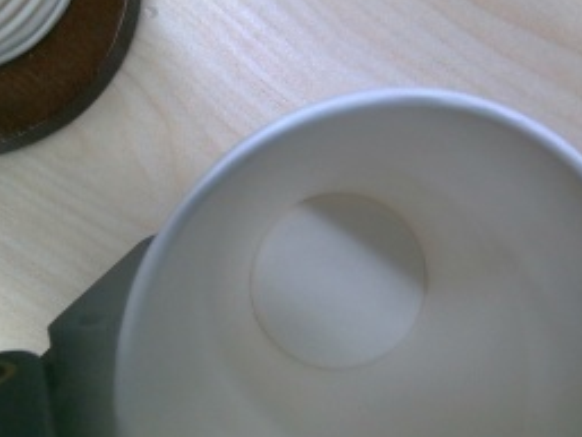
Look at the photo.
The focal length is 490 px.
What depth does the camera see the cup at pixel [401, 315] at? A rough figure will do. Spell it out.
thirteen centimetres
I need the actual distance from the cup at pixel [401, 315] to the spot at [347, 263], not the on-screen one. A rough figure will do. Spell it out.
two centimetres
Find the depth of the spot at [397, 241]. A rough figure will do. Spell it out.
fourteen centimetres
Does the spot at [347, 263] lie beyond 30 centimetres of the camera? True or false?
false
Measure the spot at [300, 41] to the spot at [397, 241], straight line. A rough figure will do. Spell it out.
seven centimetres
